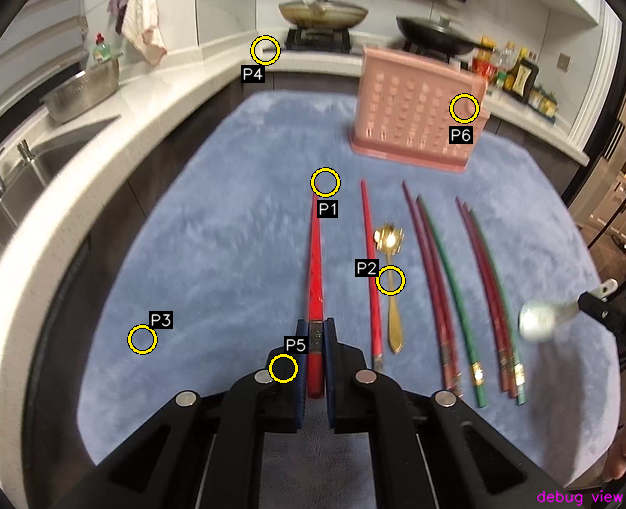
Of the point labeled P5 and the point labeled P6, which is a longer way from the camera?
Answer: the point labeled P6
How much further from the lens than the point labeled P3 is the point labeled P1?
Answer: 117 mm
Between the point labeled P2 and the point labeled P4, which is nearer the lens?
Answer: the point labeled P2
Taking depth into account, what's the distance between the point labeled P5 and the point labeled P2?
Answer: 161 mm
